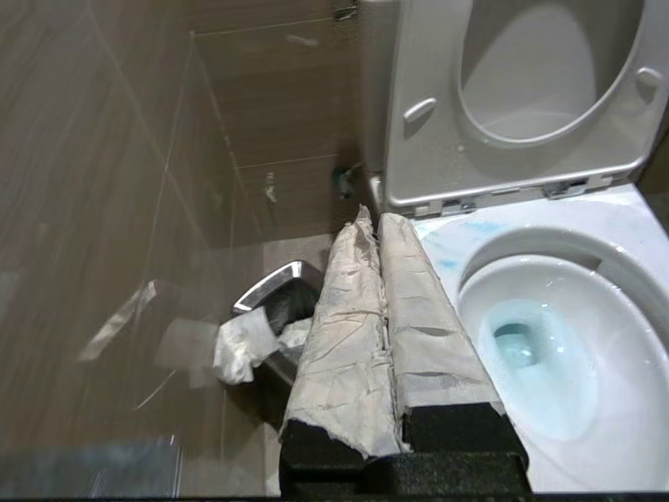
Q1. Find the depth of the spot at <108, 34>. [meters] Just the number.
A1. 0.45

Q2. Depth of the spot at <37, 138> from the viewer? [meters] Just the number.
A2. 0.31

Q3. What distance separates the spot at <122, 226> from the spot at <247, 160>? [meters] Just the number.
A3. 0.64

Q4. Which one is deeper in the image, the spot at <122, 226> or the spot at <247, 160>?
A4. spot at <247, 160>

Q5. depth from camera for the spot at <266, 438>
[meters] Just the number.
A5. 0.93

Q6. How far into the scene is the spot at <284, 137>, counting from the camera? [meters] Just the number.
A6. 0.99

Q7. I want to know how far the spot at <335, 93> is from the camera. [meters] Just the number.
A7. 0.92

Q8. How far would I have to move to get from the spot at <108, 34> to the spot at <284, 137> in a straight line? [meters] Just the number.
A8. 0.56

